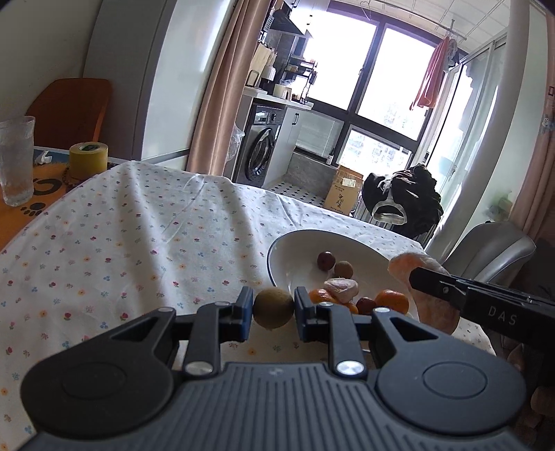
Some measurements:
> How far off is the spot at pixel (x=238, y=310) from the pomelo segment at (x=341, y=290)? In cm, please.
My estimate is 16.9cm.
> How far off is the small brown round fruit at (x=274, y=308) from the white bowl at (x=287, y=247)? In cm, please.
My estimate is 19.1cm.
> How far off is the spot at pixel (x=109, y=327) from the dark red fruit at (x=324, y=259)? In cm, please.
My estimate is 26.8cm.
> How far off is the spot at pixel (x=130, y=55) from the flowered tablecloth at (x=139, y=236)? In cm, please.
My estimate is 88.6cm.
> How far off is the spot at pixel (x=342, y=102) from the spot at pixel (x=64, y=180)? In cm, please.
My estimate is 279.5cm.
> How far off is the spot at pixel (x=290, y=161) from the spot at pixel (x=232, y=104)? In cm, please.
My estimate is 172.7cm.
